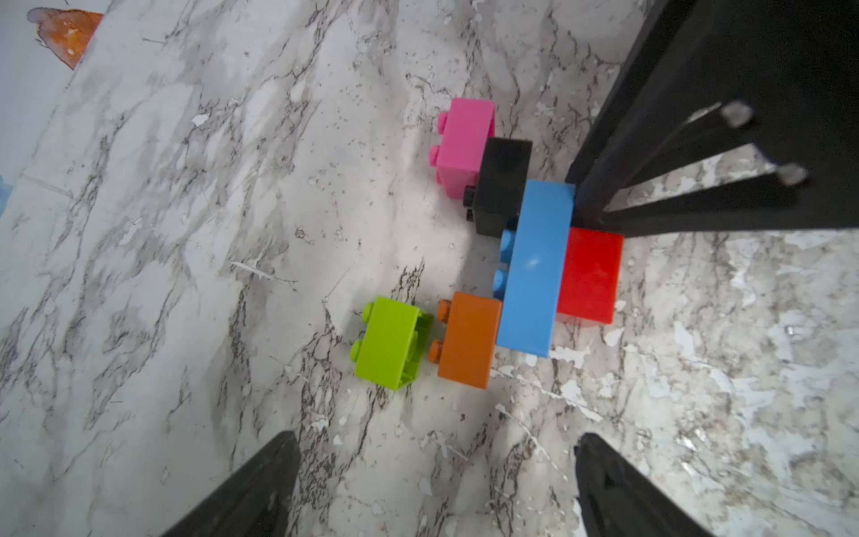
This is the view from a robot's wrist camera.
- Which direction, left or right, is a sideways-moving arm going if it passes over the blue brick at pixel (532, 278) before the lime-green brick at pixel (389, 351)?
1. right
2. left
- 2.
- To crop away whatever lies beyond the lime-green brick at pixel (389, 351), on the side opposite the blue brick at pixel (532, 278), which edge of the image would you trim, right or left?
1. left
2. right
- 1.
